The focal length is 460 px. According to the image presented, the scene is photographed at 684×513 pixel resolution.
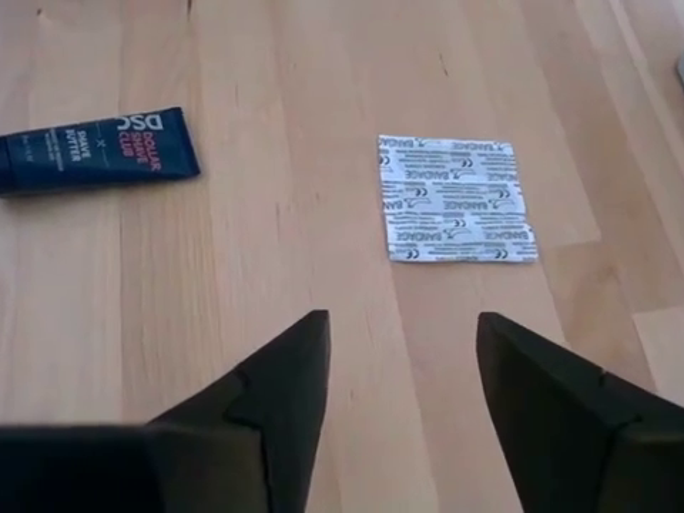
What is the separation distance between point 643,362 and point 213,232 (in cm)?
25.5

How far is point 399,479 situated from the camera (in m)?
0.223

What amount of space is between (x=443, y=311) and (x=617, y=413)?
0.195m

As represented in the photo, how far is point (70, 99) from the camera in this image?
271 millimetres

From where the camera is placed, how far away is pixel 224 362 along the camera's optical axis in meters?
0.232

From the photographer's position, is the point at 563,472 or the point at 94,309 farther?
the point at 94,309

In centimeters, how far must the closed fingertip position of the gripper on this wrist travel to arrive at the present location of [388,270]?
15.1

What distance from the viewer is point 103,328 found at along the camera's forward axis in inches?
9.10

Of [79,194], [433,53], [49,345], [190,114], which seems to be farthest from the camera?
[433,53]

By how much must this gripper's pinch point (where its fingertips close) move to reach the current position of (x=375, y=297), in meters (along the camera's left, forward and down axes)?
(-0.002, 0.144, 0.004)

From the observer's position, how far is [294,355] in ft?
0.262

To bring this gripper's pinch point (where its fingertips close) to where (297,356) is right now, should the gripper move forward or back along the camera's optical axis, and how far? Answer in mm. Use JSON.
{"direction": "back", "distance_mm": 29}

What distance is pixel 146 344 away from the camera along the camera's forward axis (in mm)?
231

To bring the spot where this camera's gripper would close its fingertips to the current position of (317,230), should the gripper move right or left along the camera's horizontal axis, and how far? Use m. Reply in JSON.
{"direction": "left", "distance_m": 0.030}

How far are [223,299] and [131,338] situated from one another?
0.046 meters

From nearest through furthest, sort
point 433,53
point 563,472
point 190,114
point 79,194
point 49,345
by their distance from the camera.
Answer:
point 563,472, point 49,345, point 79,194, point 190,114, point 433,53

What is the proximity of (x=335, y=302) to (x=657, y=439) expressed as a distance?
200mm

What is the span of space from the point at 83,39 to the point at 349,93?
165 mm

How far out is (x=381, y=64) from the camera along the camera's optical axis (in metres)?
0.307

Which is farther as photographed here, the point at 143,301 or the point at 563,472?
the point at 143,301

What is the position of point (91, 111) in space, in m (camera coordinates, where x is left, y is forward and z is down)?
(0.143, 0.270, -0.083)

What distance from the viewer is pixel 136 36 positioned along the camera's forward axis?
0.956 feet

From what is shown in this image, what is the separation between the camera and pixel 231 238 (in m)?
0.254

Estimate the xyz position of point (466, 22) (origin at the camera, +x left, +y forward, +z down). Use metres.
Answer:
(-0.091, 0.330, -0.171)

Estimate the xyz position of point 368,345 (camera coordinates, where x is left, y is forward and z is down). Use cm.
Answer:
(-1.4, 24.3, 4.7)

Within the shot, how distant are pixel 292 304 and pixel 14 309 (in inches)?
5.22

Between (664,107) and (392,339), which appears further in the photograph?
(664,107)
